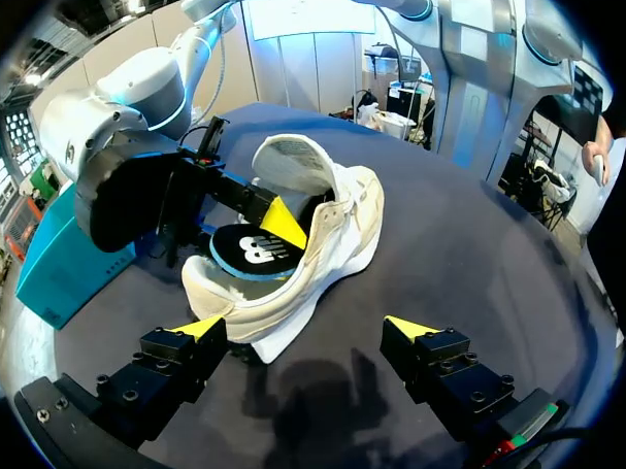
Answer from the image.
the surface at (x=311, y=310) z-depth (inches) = 8.4
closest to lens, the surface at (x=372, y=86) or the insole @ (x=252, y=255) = insole @ (x=252, y=255)
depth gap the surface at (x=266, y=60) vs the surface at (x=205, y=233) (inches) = 56.6
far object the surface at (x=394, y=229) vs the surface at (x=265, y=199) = surface at (x=394, y=229)
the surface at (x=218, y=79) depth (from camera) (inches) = 58.9
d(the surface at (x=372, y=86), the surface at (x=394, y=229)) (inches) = 117.2
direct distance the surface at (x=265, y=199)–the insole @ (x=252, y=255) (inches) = 1.6
